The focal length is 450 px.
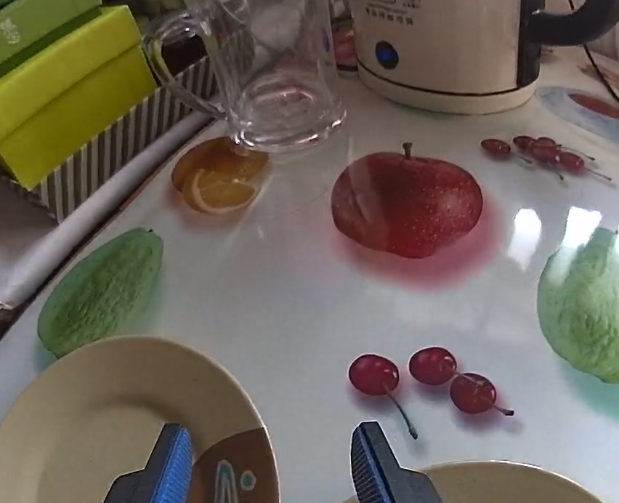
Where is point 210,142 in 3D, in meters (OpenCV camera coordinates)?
(-0.068, -0.078, 0.304)

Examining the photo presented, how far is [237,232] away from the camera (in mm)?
241

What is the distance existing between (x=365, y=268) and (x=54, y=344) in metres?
0.17

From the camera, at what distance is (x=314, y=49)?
24.7 centimetres

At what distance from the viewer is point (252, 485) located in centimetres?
13.7

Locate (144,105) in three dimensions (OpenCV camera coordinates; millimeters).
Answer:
(-120, -114, 308)

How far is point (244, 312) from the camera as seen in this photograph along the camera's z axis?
0.680 feet

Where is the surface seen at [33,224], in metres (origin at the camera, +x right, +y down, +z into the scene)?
(-0.209, -0.028, 0.295)

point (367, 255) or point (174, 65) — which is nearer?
point (367, 255)

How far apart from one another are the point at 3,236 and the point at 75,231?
0.08m

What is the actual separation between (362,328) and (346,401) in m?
0.04

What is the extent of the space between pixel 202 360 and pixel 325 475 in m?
0.07

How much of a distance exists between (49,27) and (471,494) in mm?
385

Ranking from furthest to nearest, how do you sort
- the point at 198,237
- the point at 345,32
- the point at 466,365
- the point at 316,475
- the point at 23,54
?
the point at 345,32 > the point at 23,54 > the point at 198,237 > the point at 466,365 > the point at 316,475

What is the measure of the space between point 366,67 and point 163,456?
295 millimetres

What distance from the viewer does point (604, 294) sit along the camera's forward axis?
18.3cm

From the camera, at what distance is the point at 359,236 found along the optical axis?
22.7 centimetres

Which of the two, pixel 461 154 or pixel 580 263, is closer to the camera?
pixel 580 263

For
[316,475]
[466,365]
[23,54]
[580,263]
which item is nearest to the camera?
[316,475]

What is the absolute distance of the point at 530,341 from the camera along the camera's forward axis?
0.17 metres

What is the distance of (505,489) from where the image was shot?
0.407 ft

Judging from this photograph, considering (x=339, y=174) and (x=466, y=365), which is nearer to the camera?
(x=466, y=365)

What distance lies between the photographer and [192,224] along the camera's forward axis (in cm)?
25.1
